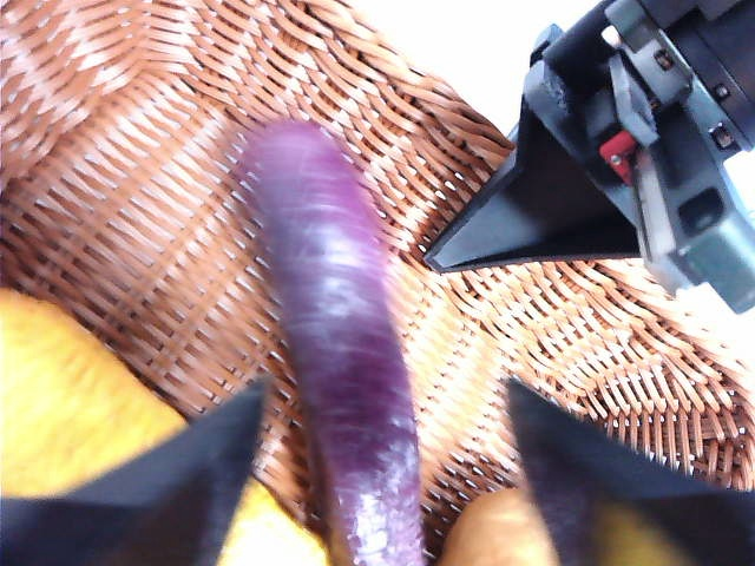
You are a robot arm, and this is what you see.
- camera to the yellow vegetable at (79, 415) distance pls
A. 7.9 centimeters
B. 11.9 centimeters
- B
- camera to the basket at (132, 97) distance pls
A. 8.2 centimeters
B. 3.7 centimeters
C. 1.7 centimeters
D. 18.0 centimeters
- D
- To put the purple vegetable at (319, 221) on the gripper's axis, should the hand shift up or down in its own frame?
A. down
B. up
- B
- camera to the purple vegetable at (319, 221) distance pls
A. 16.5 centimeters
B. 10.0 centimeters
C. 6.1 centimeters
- A
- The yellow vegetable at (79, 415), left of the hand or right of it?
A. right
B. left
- B
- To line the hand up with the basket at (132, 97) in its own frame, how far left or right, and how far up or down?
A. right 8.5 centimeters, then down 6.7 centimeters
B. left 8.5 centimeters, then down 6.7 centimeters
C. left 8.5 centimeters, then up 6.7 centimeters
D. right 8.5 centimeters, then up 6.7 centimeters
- C
